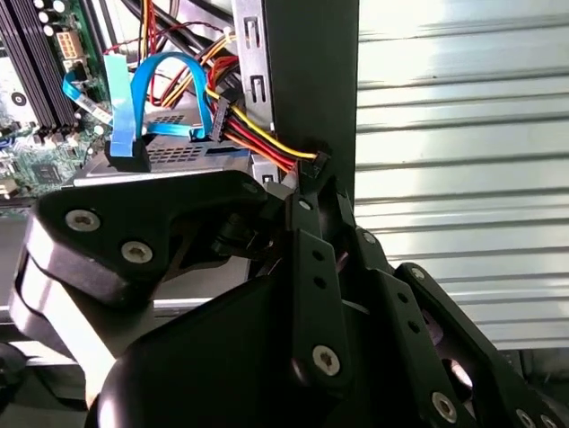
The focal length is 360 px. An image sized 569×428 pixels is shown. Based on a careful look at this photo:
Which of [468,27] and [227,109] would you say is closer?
[227,109]

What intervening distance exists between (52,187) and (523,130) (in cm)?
46.4

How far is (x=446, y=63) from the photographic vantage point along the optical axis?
0.998ft

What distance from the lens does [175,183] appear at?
9.6 centimetres

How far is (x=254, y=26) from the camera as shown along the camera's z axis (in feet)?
0.458

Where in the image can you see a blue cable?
[140,81]

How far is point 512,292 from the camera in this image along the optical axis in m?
0.447

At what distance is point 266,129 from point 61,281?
113 millimetres

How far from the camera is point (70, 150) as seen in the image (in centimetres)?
32.9

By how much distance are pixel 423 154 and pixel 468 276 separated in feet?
0.600

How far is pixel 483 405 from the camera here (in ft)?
0.279

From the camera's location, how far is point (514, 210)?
15.09 inches

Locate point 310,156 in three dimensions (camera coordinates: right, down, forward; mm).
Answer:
(12, -25, 155)

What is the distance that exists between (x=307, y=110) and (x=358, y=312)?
9.3 centimetres

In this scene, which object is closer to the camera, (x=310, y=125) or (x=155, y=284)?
(x=155, y=284)

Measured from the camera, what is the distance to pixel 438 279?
0.437 metres

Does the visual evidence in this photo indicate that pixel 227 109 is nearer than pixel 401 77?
Yes

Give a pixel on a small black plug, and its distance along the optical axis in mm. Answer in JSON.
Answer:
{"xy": [317, 162], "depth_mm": 156}

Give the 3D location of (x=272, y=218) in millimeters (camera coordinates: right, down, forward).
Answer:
(-4, 2, 115)
